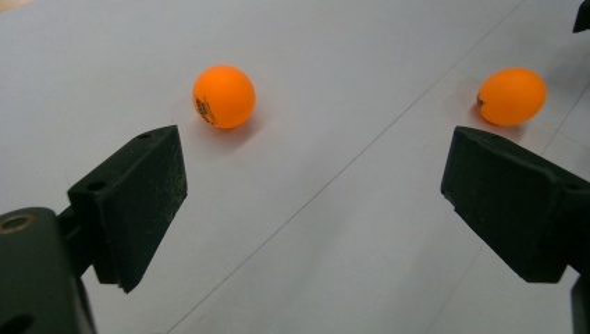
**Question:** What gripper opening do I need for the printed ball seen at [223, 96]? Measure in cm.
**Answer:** That'd be about 3.9 cm.

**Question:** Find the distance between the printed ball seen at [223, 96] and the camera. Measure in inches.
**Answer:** 7.1 in or so.

